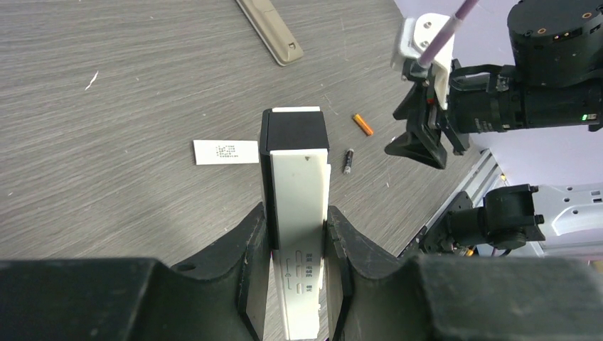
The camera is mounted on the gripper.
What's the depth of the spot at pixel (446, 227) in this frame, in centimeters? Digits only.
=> 54.5
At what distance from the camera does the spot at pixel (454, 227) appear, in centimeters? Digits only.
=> 53.6
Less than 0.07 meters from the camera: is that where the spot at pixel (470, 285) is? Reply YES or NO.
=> YES
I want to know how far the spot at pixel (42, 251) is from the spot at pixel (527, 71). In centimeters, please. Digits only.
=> 41.7
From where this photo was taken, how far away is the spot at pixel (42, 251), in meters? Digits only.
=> 0.247
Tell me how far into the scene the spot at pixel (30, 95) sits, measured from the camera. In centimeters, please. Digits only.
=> 27.4
